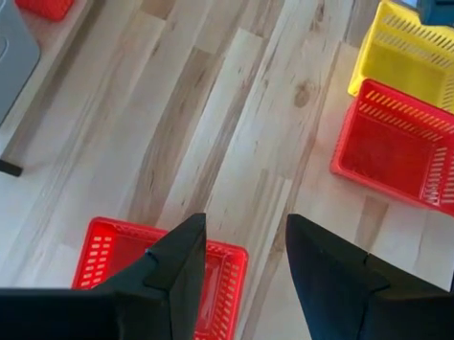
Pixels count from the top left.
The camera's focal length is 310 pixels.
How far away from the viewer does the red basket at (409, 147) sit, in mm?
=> 399 millimetres
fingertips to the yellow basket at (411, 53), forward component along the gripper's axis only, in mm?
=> 362 millimetres
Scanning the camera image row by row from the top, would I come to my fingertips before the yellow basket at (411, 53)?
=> No
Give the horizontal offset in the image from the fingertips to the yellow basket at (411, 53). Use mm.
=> Right by 248 millimetres
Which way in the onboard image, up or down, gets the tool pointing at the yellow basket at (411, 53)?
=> Up
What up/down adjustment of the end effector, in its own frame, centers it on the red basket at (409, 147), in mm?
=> Down by 47 millimetres
